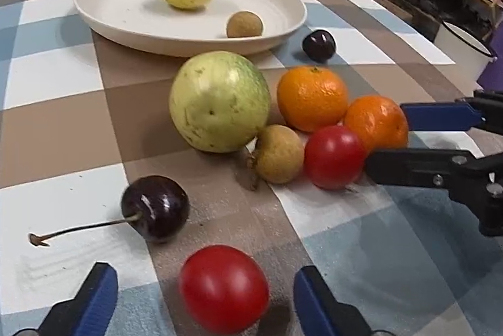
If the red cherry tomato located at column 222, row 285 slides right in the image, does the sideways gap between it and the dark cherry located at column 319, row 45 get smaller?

yes

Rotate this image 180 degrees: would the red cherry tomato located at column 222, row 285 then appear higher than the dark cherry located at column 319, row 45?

yes

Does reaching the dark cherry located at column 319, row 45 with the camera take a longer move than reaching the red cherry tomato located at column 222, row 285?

yes

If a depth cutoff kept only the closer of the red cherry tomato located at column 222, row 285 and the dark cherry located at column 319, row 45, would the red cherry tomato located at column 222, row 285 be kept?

yes

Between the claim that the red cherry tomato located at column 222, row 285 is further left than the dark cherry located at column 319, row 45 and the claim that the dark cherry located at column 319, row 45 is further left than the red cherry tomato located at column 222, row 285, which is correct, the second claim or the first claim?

the first claim

